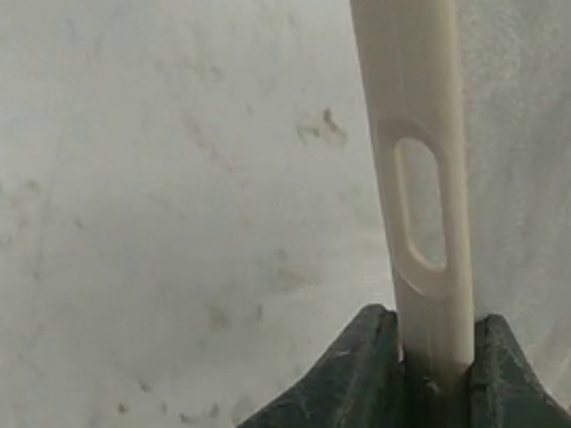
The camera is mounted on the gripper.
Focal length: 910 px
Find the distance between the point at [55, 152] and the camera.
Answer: 29.5 cm
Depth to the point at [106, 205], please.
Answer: 29.7 cm
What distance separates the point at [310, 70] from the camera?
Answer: 34.1 cm
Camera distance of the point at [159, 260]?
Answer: 30.0 cm
